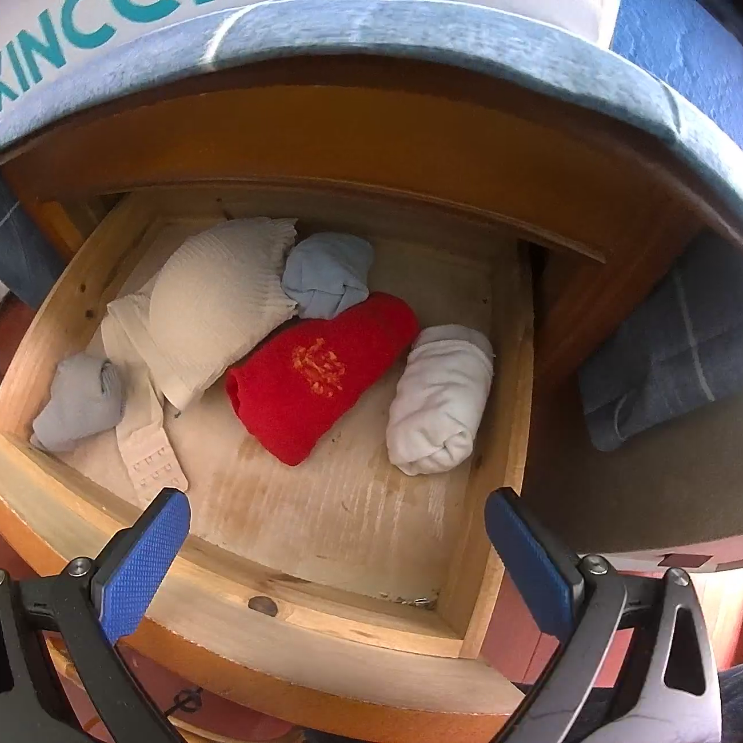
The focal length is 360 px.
Measured from the camera, the closer of the white roll @ (439, 400) and the grey-blue knotted roll @ (328, 274) is the white roll.
The grey-blue knotted roll @ (328, 274) has a width of 5.4 centimeters.
From the lens, the cream ribbed bra is about 20.5 centimeters away.
